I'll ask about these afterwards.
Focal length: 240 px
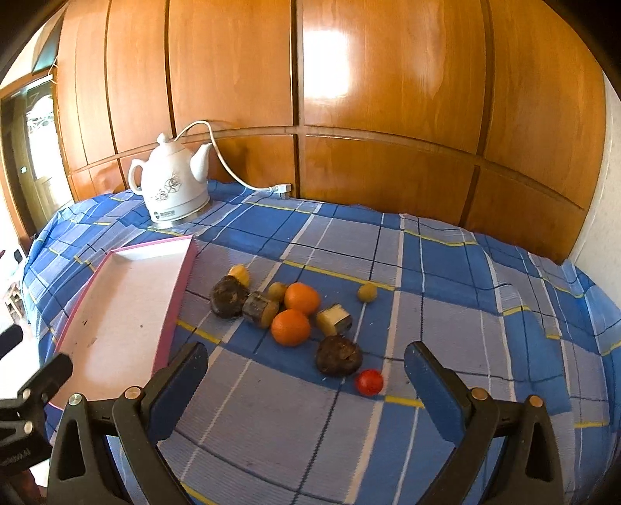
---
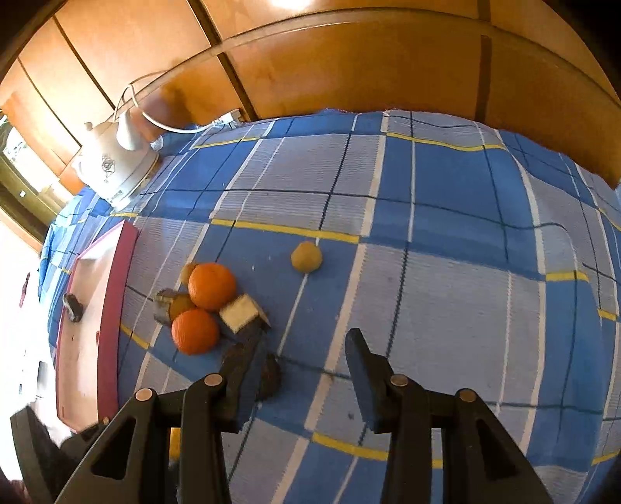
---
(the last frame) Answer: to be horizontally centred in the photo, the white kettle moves right.
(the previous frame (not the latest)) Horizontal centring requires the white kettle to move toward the right.
